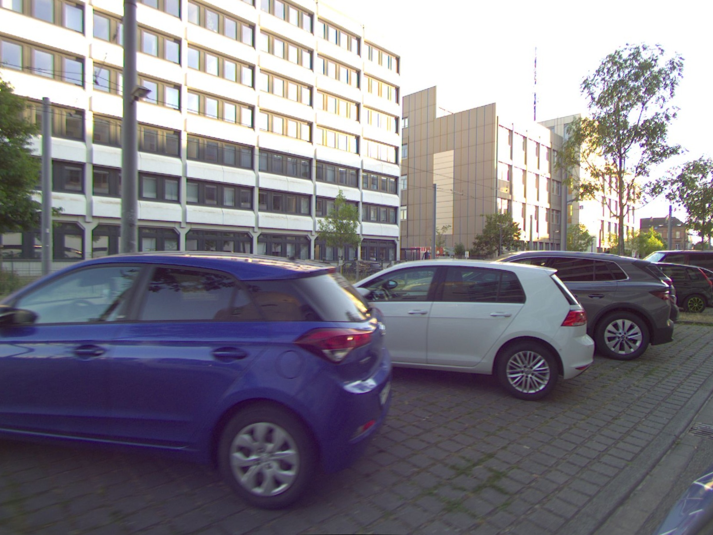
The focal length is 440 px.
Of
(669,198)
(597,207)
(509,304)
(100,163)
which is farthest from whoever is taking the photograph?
(597,207)

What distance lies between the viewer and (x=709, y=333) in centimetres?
930

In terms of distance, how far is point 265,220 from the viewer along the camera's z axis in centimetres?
3618

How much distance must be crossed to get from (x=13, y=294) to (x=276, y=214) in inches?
1362

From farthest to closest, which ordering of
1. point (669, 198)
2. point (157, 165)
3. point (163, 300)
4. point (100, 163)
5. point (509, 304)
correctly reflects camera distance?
point (157, 165), point (100, 163), point (669, 198), point (509, 304), point (163, 300)

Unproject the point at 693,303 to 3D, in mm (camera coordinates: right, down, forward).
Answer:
(9927, 1012, 13128)

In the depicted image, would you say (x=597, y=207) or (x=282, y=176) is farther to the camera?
(x=597, y=207)

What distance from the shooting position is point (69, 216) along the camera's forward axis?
87.9 ft

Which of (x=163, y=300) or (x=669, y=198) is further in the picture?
(x=669, y=198)

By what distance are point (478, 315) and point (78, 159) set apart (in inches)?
1154

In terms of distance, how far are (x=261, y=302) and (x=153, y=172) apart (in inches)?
1231

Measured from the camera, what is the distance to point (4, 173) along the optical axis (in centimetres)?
1611

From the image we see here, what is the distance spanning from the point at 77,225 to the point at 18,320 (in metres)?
28.6

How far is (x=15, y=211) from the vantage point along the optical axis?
16895 mm

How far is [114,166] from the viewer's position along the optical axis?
28570 millimetres

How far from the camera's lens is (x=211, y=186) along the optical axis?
36157 millimetres

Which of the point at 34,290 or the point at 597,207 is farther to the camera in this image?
the point at 597,207

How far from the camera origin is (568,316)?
4798 millimetres

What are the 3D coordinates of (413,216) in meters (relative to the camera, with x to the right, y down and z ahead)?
(8.62, -7.50, 67.33)

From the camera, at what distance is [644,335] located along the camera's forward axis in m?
6.78

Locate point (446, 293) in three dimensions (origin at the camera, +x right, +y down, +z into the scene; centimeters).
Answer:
(105, 30, 521)

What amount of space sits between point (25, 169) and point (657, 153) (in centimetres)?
2089

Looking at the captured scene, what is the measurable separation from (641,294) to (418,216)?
199 feet
